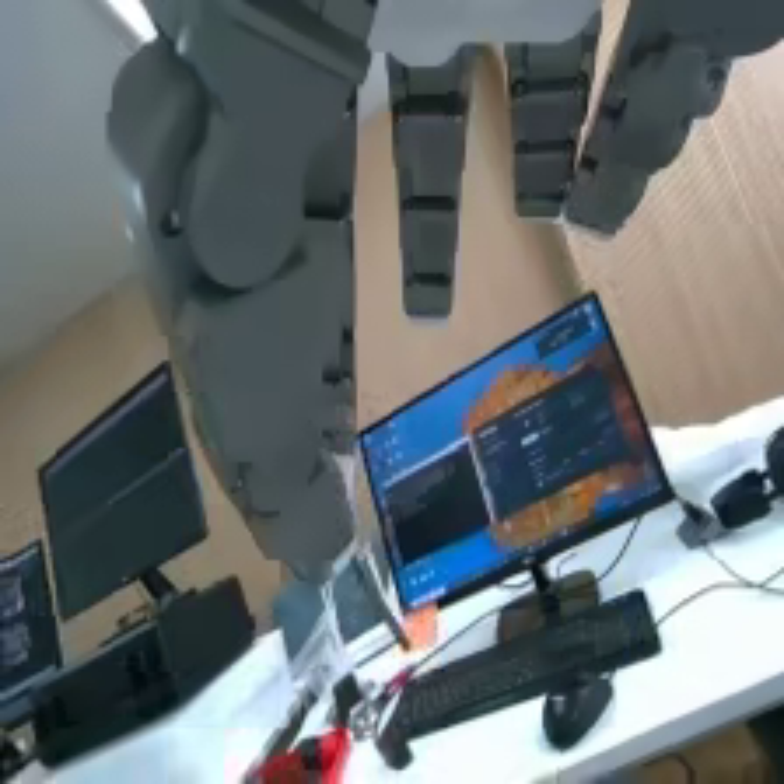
true length of the monitor @ column 533, row 449 (cm): 53
the monitor @ column 533, row 449 depth estimate (cm): 93
